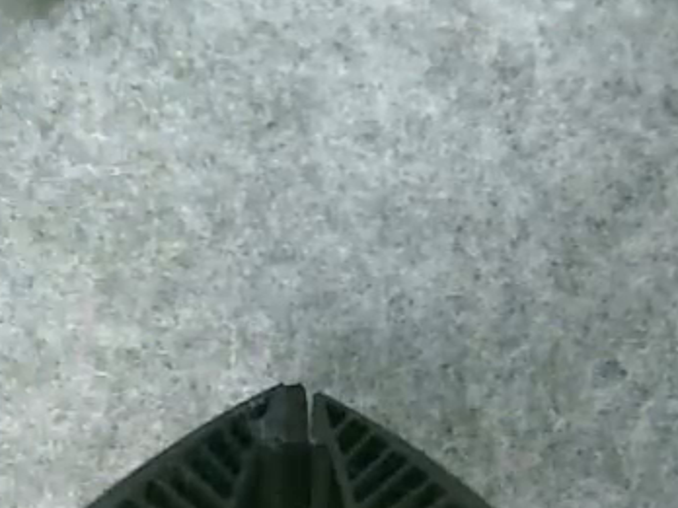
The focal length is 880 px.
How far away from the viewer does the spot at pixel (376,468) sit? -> Roughly 10.9cm from the viewpoint.
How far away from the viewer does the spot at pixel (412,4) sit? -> Roughly 14.1cm from the viewpoint.
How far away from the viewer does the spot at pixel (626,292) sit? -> Roughly 13.3cm from the viewpoint.
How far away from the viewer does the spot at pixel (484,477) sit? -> Roughly 13.2cm from the viewpoint.
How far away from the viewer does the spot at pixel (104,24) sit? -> Roughly 14.5cm from the viewpoint.
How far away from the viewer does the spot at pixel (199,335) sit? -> Roughly 13.8cm from the viewpoint.
